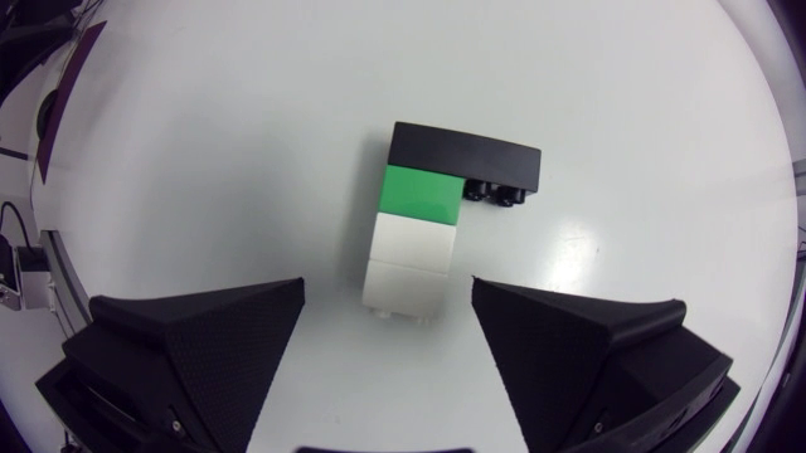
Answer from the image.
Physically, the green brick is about 3.1 centimetres in length.
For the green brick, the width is 1.9 centimetres.
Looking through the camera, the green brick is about 11.3 centimetres away.
